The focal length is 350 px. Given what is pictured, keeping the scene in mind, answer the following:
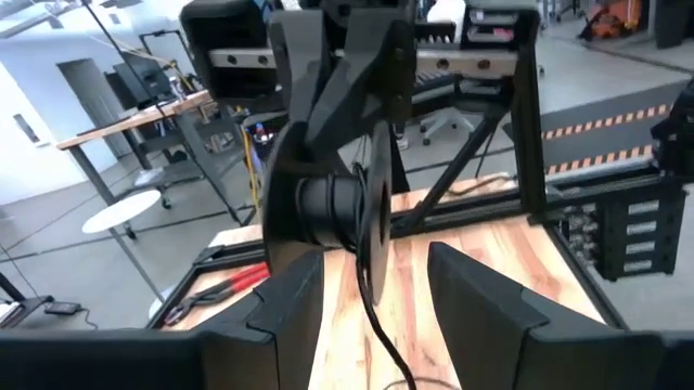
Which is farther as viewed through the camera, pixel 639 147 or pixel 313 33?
pixel 639 147

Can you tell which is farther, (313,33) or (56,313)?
(56,313)

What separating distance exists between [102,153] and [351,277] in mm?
5360

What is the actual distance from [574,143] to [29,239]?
5.448 metres

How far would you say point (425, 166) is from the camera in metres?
2.798

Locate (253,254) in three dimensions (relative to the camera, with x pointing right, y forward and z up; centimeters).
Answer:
(-22.5, 81.7, -13.0)

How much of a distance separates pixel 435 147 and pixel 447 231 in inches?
98.15

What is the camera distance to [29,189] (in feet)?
16.324

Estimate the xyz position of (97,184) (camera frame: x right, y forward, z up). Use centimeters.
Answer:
(-223.9, 308.2, 12.0)

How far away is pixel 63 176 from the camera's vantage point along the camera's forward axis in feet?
16.666

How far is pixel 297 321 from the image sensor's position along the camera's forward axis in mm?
67

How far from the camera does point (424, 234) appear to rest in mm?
707

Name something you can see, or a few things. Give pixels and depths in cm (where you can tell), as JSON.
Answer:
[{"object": "reel", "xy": [336, 206], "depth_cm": 13.3}, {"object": "strand", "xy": [376, 324]}]

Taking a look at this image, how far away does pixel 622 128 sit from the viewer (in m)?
2.324

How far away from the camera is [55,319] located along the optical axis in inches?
94.77

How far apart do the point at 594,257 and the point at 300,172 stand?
75.0cm

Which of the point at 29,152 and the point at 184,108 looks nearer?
the point at 184,108

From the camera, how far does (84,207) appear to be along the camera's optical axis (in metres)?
4.448
